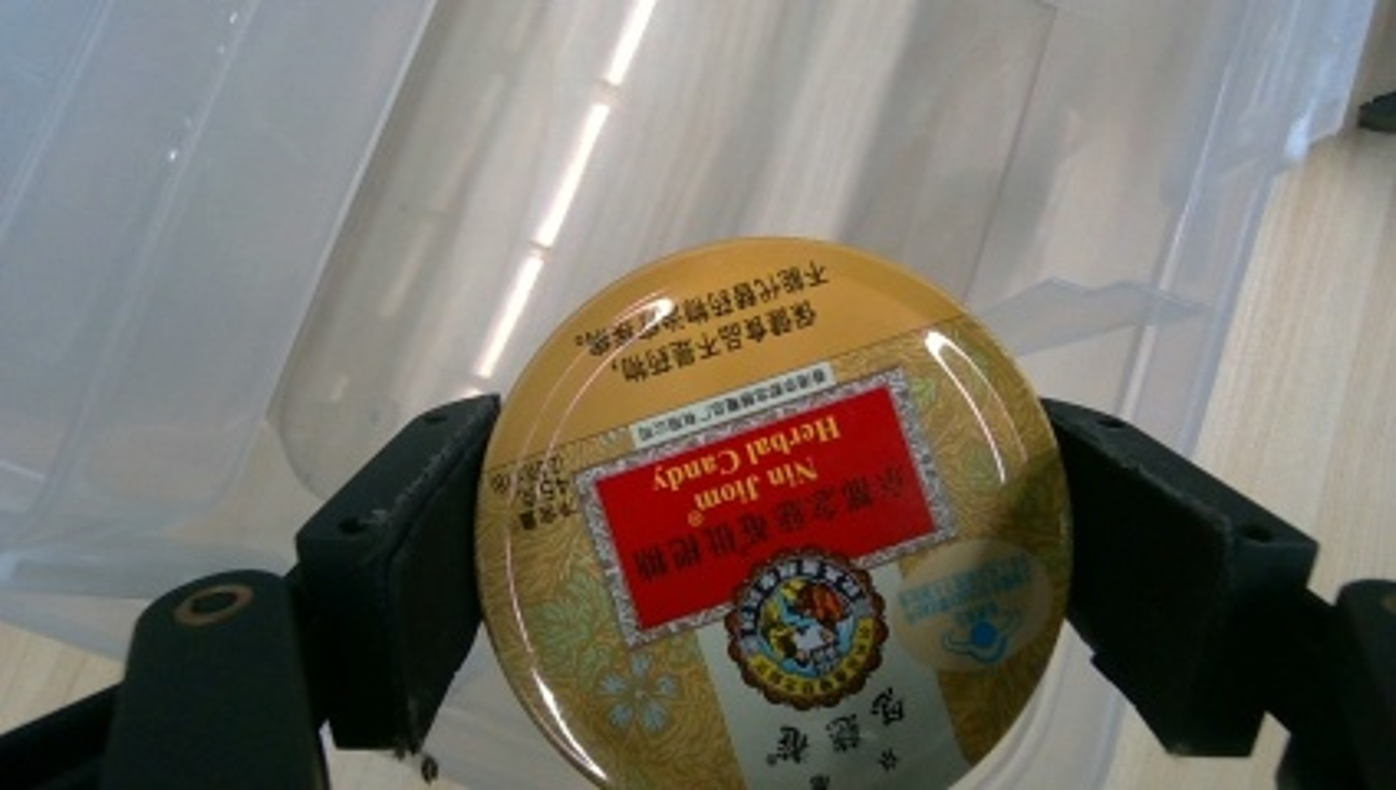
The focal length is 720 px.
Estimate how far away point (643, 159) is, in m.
0.213
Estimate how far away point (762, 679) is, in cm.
7.8
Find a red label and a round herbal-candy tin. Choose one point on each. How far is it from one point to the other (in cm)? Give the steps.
Red label: at (808, 482), depth ≈ 8.0 cm
Round herbal-candy tin: at (772, 521), depth ≈ 7.9 cm
Gap across the image ≈ 0.6 cm
Depth gap = 8.0 - 7.9 = 0.1 cm
Distance = √(gap across the image² + depth gap²) = √(0.6² + 0.1²) = 0.6 cm
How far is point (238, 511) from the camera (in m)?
0.201
